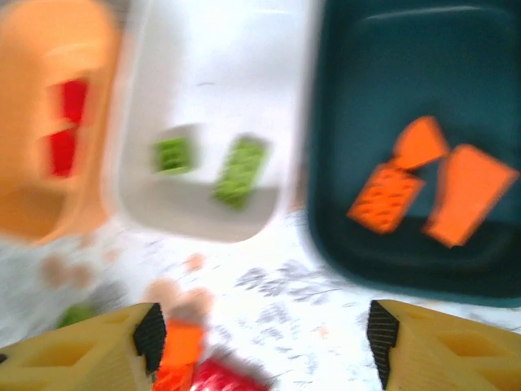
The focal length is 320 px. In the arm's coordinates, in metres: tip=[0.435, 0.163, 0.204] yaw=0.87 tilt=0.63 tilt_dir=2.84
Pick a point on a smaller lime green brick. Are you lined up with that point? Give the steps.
Smaller lime green brick: at (174, 159)
Spot straight below the gripper: (325, 263)
Gap right in the picture ≈ -0.138 m
Gap up in the picture ≈ 0.100 m
Picture right, in the arm's axes = (cos(yaw), sin(yaw)) = (cos(0.87), sin(0.87)) = (0.645, 0.764)
Picture up, in the arm's axes = (-sin(yaw), cos(yaw)) = (-0.764, 0.645)
Move = gap right * picture right + gap up * picture up = -0.138 * (0.645, 0.764) + 0.100 * (-0.764, 0.645) = (-0.165, -0.041) m
Target = tip + move = (0.435, 0.163) + (-0.165, -0.041) = (0.270, 0.122) m
Length of the move = sqrt((-0.165)^2 + (-0.041)^2) = 0.170 m
Lined up (within 0.02 m)? 0.170 >= 0.02, so no
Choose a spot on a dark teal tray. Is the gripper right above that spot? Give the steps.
Dark teal tray: at (400, 60)
Spot straight below the gripper: (325, 263)
Gap right in the picture ≈ 0.074 m
Gap up in the picture ≈ 0.173 m
Picture right, in the arm's axes = (cos(yaw), sin(yaw)) = (cos(0.87), sin(0.87)) = (0.645, 0.764)
Picture up, in the arm's axes = (-sin(yaw), cos(yaw)) = (-0.764, 0.645)
Move = gap right * picture right + gap up * picture up = 0.074 * (0.645, 0.764) + 0.173 * (-0.764, 0.645) = (-0.084, 0.168) m
Target = tip + move = (0.435, 0.163) + (-0.084, 0.168) = (0.351, 0.331) m
Length of the move = sqrt((-0.084)^2 + 0.168^2) = 0.188 m
Lined up (within 0.02 m)? 0.188 >= 0.02, so no
